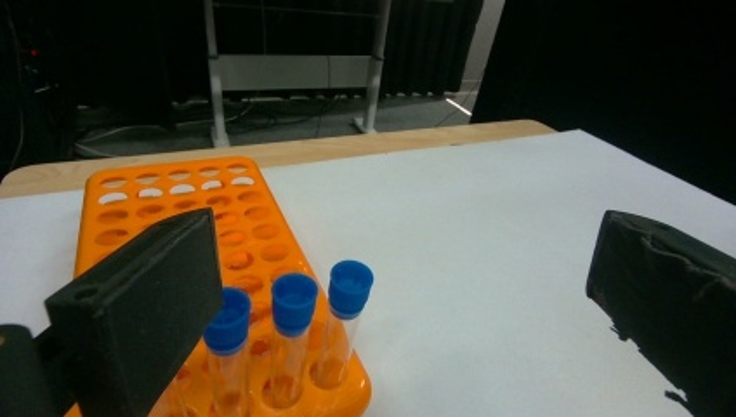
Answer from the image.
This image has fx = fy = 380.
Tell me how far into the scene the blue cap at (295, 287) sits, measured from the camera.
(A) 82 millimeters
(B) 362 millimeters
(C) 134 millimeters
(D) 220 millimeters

C

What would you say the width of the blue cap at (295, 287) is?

14 millimeters

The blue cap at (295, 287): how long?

22 millimeters

